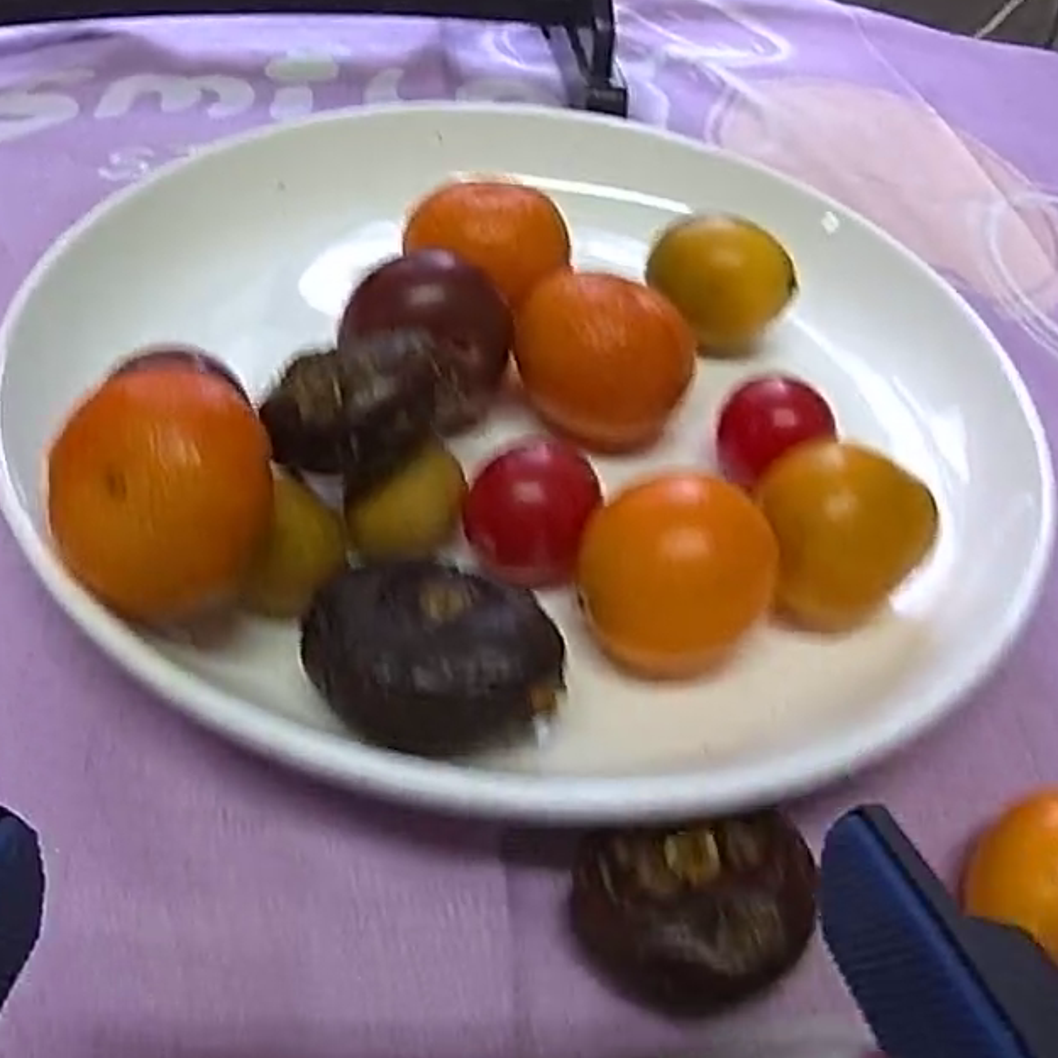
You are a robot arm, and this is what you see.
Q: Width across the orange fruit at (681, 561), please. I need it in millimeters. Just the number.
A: 39
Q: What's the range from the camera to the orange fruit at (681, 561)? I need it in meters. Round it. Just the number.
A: 0.19
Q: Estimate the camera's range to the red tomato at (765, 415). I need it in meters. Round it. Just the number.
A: 0.23
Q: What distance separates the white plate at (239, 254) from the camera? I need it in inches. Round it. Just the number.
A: 12
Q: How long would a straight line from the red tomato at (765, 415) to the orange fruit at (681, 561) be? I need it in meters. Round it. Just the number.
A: 0.06
